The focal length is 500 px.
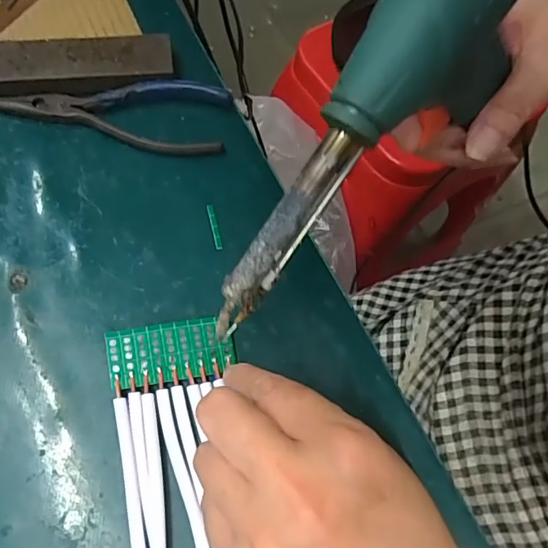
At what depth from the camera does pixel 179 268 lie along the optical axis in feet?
0.885

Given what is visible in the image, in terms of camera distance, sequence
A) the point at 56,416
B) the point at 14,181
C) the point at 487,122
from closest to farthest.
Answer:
1. the point at 56,416
2. the point at 487,122
3. the point at 14,181

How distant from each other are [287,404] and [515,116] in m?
0.175

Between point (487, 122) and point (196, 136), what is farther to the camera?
point (196, 136)

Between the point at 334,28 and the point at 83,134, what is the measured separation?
56.5 cm

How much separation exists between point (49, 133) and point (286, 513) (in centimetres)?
25.6

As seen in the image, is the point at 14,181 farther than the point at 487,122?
Yes

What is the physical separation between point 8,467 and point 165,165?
0.607 feet

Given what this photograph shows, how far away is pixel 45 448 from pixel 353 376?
157mm

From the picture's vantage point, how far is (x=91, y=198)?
0.281m

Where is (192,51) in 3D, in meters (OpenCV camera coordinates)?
(-0.055, -0.146, 0.332)

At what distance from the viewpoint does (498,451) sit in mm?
282

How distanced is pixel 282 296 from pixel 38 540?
165 mm

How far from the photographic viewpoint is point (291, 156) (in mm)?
650

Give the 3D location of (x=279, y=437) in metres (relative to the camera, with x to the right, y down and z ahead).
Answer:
(0.001, 0.058, 0.173)

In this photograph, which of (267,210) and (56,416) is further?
(267,210)

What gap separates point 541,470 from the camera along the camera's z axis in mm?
261

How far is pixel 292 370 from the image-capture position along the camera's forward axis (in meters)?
0.256

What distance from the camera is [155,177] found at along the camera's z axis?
293mm

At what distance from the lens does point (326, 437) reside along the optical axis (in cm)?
17.1

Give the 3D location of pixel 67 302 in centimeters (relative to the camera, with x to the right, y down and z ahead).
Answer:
(-11.1, 1.5, 25.4)

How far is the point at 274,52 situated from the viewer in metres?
1.364

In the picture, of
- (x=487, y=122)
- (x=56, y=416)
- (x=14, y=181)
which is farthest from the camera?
(x=14, y=181)
